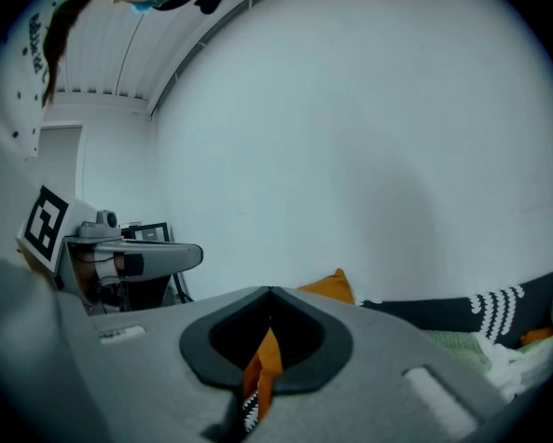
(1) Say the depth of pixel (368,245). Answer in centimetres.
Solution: 42.5 cm
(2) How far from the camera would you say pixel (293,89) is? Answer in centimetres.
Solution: 44.8 cm
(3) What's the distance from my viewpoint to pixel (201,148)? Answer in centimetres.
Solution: 80.3 cm
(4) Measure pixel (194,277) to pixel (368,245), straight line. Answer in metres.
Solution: 1.384 m
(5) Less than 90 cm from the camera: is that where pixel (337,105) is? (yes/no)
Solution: yes
